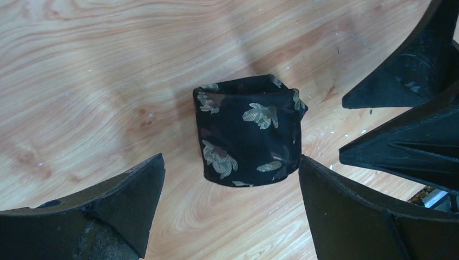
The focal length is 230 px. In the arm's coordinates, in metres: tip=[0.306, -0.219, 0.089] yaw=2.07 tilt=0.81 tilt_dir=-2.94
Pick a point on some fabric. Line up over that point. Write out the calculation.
Fabric: pixel (250, 111)
Going straight down, the gripper lands at: (221, 151)
Offset right in the image ≈ 0.019 m
Offset up in the image ≈ 0.029 m
Image right, in the arm's axes = (cos(yaw), sin(yaw)) = (cos(2.07), sin(2.07)) = (-0.479, 0.878)
Image up, in the arm's axes = (-sin(yaw), cos(yaw)) = (-0.878, -0.479)
Move = offset right × image right + offset up × image up = 0.019 × (-0.479, 0.878) + 0.029 × (-0.878, -0.479) = (-0.035, 0.003) m
Target = tip + move = (0.306, -0.219) + (-0.035, 0.003) = (0.271, -0.216) m
Length of the move = √((-0.035)² + 0.003²) = 0.035 m
Lined up before moving (within 0.02 m)? 0.035 ≥ 0.02, so no
